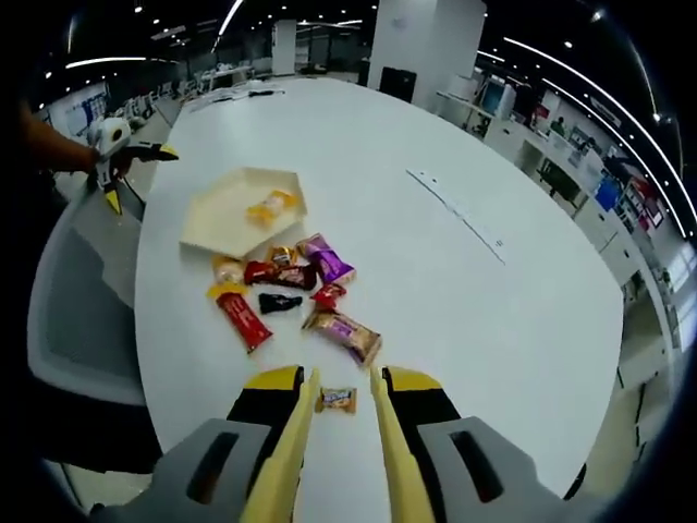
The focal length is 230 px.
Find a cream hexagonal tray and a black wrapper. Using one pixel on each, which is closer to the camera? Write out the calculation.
Cream hexagonal tray: pixel (212, 218), depth ≈ 33.5 cm
Black wrapper: pixel (281, 304), depth ≈ 25.4 cm
Depths: 25.4 < 33.5
Closer to the camera: black wrapper
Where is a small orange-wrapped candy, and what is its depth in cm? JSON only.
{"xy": [337, 400], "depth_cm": 20.1}
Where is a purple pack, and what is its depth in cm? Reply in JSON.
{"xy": [327, 263], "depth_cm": 28.7}
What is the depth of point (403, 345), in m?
0.247
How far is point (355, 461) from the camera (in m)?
0.166
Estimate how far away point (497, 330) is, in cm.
26.3
